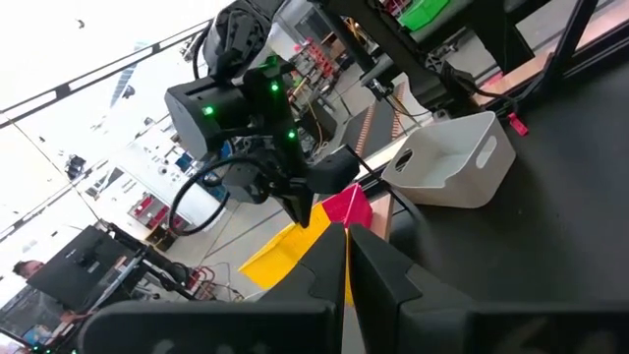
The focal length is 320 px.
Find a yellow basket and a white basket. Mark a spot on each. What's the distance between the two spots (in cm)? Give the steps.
Yellow basket: pixel (271, 264), depth: about 44.4 cm
White basket: pixel (477, 152), depth: about 46.1 cm
Difference in the image plane: about 33.5 cm
Depth difference = 46.1 - 44.4 = 1.7 cm
Straight-line distance = sqrt(difference in the image plane^2 + depth difference^2) = sqrt(33.5^2 + 1.7^2) = 33.5 cm
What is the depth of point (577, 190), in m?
0.39
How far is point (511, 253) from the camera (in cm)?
39.2
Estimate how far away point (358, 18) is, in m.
0.53
